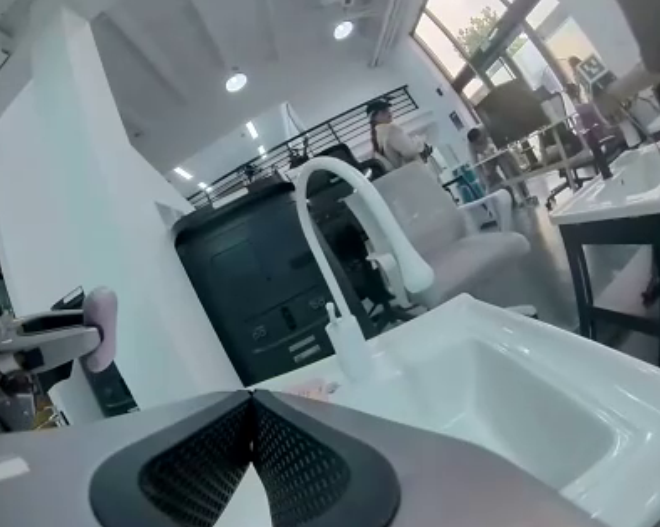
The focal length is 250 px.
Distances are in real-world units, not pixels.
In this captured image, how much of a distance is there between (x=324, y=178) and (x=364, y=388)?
1063mm

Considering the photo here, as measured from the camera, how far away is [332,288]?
42.8 centimetres

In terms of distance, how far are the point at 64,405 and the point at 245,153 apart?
568.4cm

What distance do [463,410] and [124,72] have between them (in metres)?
6.221

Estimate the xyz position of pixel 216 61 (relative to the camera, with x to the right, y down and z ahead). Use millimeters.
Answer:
(-2098, -4370, 4154)

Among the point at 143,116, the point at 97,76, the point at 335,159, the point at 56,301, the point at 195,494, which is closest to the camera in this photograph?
the point at 195,494

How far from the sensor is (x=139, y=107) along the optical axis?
3.921 m

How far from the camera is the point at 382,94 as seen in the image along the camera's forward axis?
5598 millimetres

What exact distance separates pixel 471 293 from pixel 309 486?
0.888m

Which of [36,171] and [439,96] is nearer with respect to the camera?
[36,171]

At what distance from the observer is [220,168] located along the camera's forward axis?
512.6 cm

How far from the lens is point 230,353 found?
79.0cm

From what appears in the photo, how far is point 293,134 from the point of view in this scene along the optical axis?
18.084 feet

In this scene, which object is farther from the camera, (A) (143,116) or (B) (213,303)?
(A) (143,116)

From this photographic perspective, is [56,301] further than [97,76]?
Yes

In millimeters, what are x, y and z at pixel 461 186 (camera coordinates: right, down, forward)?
(2236, -1258, 4174)

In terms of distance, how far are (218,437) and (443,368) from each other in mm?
426

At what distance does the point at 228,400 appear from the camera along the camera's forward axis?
0.281 ft

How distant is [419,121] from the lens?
5.672m

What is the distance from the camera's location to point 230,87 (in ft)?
15.315

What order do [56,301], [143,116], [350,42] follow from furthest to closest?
[350,42]
[143,116]
[56,301]

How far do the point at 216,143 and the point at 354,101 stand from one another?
3.375 m

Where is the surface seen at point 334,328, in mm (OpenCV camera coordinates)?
(9, 109, 426)
